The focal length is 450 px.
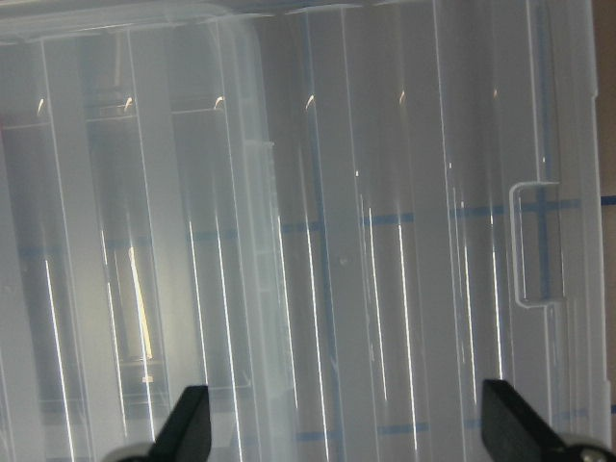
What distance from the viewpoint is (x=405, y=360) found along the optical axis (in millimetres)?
495

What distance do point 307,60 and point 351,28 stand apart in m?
0.057

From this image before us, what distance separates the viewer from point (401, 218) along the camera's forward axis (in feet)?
1.587

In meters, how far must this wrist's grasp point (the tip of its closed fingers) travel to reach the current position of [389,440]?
0.392

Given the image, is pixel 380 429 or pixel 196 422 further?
pixel 380 429

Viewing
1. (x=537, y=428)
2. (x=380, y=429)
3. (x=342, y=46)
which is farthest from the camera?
(x=380, y=429)

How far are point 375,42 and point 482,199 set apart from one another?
0.202m

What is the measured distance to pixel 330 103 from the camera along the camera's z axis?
0.475 metres

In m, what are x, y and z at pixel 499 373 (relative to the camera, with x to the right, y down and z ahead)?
(0.209, 0.158, 0.496)

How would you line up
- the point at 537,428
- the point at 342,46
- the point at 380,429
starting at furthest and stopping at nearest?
the point at 380,429, the point at 342,46, the point at 537,428

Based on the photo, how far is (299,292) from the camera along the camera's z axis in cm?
48.9

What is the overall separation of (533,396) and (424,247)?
0.208 m

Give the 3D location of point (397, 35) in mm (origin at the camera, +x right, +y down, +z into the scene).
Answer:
(91, -206, 470)

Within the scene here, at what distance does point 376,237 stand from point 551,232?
0.190 metres

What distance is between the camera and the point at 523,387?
0.497 m

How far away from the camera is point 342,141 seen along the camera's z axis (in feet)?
1.567

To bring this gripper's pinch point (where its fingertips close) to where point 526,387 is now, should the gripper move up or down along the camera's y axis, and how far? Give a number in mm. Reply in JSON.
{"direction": "down", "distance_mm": 116}

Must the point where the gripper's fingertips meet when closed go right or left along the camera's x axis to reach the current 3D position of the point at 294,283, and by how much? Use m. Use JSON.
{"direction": "left", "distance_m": 0.029}

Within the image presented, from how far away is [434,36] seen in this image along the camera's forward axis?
0.470m

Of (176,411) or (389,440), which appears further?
(389,440)

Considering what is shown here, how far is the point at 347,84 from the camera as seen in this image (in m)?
0.473

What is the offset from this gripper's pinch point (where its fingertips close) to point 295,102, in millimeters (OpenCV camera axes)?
(-28, -194, 315)

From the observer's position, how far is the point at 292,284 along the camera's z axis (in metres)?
0.488

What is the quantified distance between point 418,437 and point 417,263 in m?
0.197

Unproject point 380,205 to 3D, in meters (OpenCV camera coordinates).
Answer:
(0.076, -0.028, 0.483)

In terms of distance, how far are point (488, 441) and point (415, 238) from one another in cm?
35.3

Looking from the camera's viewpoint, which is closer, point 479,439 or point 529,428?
point 529,428
